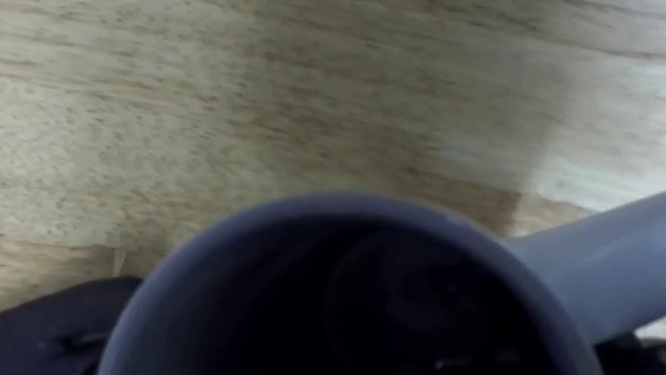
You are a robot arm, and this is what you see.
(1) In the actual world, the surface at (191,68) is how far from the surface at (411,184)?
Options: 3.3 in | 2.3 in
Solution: 3.3 in
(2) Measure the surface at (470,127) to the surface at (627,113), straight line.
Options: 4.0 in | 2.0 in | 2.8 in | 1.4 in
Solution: 2.0 in
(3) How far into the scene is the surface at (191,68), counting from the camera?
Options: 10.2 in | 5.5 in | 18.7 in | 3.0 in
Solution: 10.2 in
